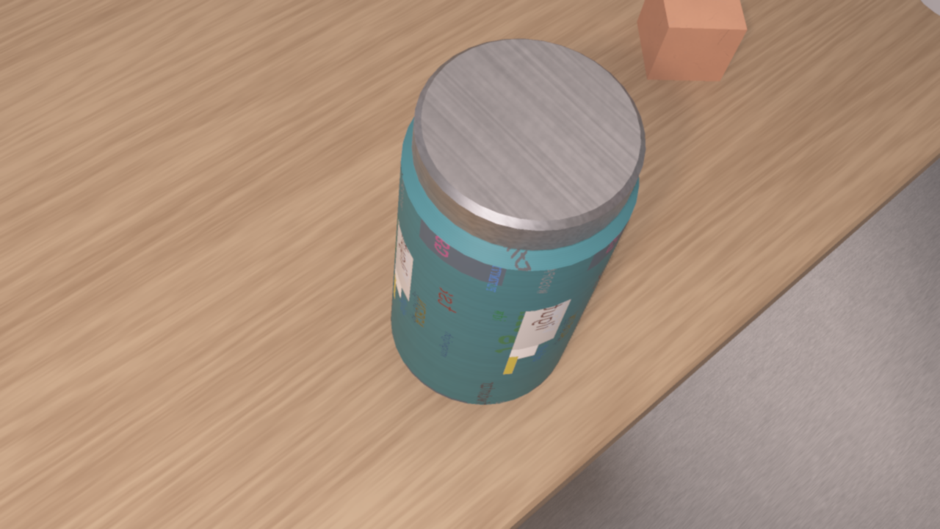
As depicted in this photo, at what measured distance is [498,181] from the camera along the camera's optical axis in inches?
10.02

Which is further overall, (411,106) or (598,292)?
(411,106)

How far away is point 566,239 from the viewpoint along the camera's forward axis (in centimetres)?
25.9

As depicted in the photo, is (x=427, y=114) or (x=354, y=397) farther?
(x=354, y=397)

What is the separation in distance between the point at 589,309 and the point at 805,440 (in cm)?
93.1

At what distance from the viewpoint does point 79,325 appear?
370mm

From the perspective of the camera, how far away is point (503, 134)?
262mm

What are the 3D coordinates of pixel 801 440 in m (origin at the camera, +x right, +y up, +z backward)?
(0.433, -0.230, -1.216)

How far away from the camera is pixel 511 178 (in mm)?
255

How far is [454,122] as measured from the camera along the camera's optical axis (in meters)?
0.262

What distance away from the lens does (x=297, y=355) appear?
14.72 inches

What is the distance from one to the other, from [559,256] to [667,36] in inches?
8.15

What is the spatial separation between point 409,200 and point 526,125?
4.1 cm

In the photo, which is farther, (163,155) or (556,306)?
(163,155)

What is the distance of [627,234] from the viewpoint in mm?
417

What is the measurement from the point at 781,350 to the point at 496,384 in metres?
1.020

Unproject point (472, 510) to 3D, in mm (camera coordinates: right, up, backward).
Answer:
(1, -93, -352)

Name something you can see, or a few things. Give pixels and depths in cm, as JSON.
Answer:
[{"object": "jar", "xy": [508, 214], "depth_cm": 25.0}]
